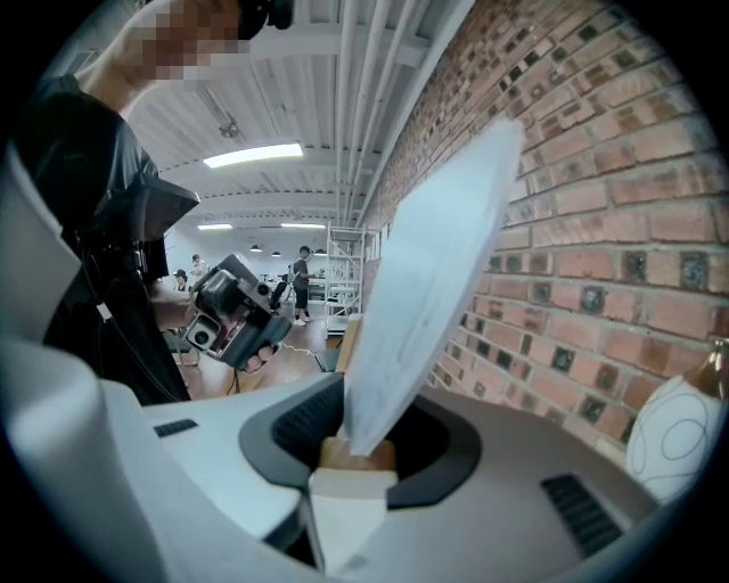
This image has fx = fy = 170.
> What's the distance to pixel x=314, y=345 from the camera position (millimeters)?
2563 mm
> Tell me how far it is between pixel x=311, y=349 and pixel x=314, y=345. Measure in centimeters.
13.9 cm
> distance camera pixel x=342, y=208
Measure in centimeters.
362.6 cm
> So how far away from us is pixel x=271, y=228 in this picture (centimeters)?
418.6 cm
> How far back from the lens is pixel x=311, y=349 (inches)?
95.5 in
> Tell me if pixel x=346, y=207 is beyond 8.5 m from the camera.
nope
